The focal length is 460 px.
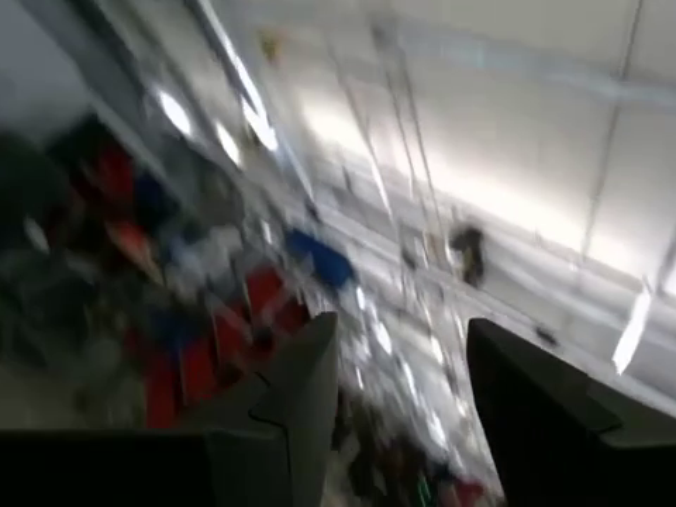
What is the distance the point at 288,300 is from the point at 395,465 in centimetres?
257.7

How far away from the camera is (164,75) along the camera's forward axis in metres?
4.054

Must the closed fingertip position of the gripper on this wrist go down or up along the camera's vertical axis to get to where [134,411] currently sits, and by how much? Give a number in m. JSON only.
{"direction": "down", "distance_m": 1.050}

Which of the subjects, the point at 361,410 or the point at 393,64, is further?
the point at 361,410

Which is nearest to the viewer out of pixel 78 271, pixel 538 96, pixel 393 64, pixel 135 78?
pixel 538 96

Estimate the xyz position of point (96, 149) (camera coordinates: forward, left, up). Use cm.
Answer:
(420.0, 216.7, 93.1)

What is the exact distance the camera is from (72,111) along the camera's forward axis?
160.07 inches

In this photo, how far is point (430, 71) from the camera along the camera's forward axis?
237.6 centimetres

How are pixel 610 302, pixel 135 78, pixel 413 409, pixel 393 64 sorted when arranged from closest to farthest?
pixel 393 64
pixel 610 302
pixel 135 78
pixel 413 409

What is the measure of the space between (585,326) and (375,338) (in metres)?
2.221

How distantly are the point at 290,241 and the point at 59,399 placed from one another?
179.7cm

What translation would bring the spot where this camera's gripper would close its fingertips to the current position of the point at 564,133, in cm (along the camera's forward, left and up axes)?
(205.0, -108.6, 60.6)

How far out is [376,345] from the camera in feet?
16.477

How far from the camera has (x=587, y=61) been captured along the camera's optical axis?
179.9 centimetres

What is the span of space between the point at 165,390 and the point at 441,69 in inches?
101.32

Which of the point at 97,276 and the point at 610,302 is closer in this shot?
the point at 610,302

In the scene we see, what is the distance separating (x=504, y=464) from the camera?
0.273 ft

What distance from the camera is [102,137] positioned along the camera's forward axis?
4288mm

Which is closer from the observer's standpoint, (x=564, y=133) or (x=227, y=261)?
(x=564, y=133)

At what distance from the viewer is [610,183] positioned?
2231mm

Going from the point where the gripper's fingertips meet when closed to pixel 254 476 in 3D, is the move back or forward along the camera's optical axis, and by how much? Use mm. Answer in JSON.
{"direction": "back", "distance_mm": 62}

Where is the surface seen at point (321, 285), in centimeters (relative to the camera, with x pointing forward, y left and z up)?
(320.0, 10.9, -22.2)

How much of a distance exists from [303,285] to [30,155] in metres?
1.903

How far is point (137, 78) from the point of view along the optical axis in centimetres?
427.5

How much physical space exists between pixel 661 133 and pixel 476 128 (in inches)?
35.63

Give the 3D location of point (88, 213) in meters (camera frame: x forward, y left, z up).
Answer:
(3.669, 1.959, 0.315)

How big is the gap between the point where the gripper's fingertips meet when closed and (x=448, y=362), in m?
4.967
